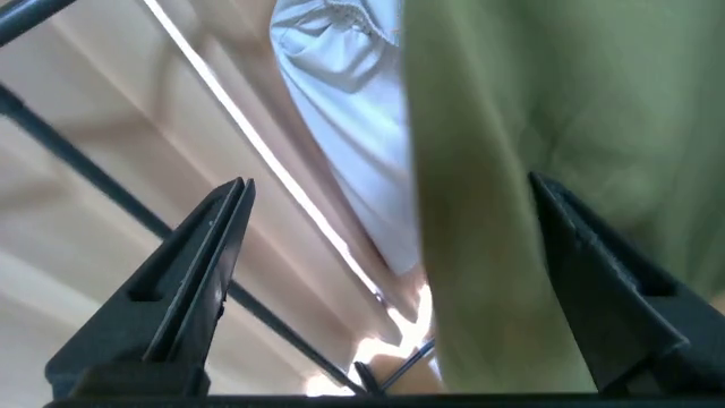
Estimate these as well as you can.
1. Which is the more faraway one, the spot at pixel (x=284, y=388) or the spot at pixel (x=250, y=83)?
the spot at pixel (x=284, y=388)
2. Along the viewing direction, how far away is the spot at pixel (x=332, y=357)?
about 45 in
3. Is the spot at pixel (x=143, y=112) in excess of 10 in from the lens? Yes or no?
yes
